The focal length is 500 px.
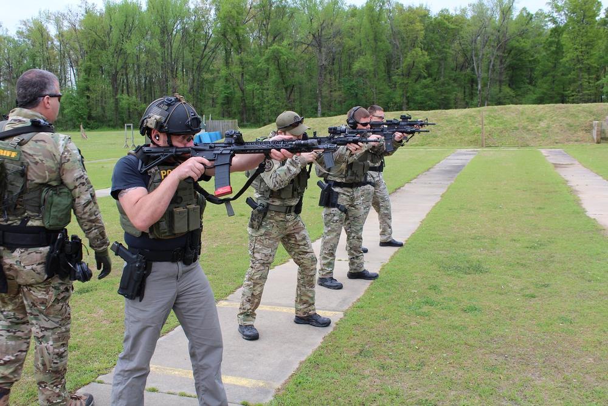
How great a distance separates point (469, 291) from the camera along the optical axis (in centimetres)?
617

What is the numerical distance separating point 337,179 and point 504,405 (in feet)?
12.2

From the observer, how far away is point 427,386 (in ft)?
13.0

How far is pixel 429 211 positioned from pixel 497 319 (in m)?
6.87

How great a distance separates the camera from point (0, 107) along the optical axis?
67.2 m

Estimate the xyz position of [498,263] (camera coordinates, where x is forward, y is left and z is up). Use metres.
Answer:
(7.43, -2.90, -0.90)

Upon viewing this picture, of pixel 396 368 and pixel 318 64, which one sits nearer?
pixel 396 368

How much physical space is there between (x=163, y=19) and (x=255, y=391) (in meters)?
73.1

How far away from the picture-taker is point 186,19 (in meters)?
70.8

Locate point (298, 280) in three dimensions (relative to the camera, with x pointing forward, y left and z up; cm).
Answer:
(530, 6, -83)

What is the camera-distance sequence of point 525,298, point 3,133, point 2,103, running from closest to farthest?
point 3,133, point 525,298, point 2,103

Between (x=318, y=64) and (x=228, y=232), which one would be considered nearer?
(x=228, y=232)

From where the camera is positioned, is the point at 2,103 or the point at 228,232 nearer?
the point at 228,232

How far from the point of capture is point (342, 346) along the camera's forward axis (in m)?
4.71

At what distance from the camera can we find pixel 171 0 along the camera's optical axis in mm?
69438

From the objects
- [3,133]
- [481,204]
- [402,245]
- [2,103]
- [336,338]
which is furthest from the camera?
[2,103]

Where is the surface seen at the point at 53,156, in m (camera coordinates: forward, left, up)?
(3.24, 1.63, 0.30)

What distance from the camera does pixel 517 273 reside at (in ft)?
22.7

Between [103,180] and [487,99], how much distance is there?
62.8 m

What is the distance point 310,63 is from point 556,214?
68301 mm

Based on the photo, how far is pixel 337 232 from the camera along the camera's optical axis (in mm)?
6566

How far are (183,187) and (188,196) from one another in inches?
2.6

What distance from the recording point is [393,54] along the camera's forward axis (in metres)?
74.6
